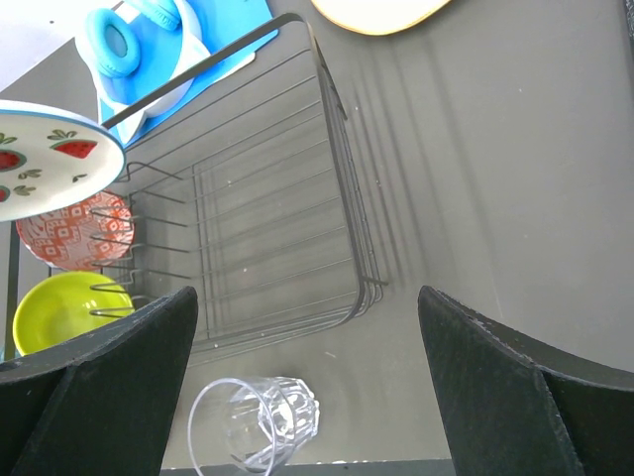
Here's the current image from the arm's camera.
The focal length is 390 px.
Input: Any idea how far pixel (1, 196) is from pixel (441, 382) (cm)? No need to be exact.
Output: approx 43 centimeters
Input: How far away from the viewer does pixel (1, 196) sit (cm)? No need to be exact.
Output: Somewhere near 37 centimeters.
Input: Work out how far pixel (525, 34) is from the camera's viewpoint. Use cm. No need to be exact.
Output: Maybe 33 centimeters.
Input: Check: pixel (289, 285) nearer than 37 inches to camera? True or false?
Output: True
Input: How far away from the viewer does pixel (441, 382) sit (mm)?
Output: 123 millimeters, roughly.
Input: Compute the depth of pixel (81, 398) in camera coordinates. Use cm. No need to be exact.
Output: It's roughly 7 centimeters from the lens.
